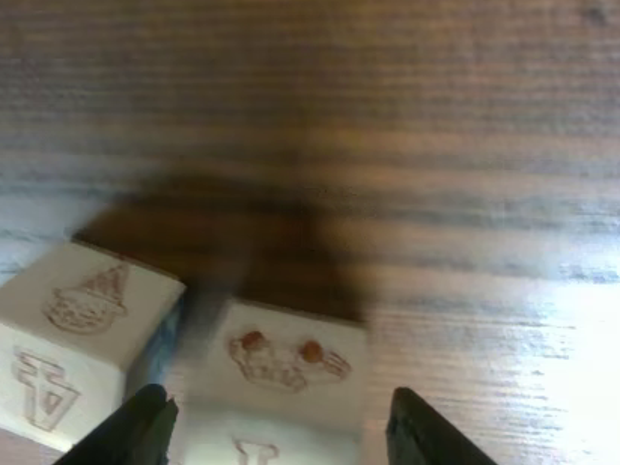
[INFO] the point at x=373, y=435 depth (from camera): 120 millimeters.
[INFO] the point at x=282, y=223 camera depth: 100 millimeters.
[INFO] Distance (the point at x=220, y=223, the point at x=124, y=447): 48 millimeters.
